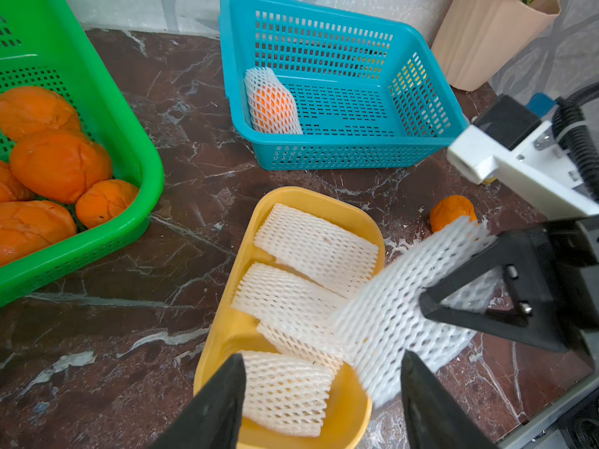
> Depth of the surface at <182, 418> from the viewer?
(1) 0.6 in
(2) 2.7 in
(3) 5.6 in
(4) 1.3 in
(2) 2.7 in
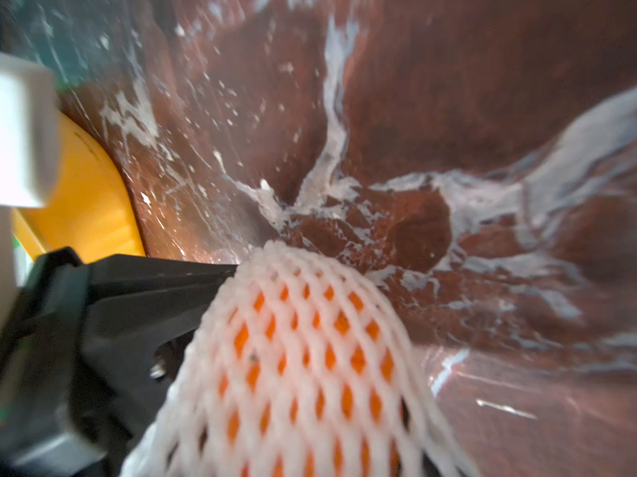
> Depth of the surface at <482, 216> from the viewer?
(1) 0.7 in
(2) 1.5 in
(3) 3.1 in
(3) 3.1 in
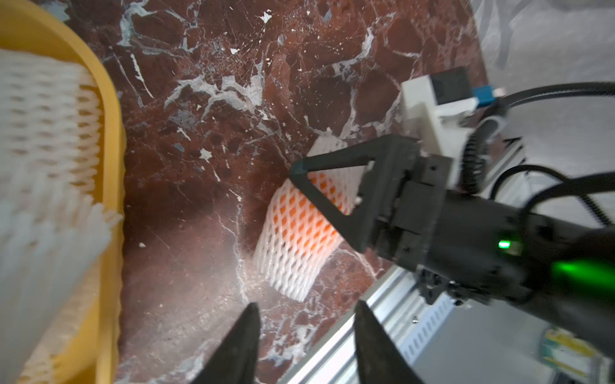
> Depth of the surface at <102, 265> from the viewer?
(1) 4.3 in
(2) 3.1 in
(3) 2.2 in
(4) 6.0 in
(1) 4.3 in
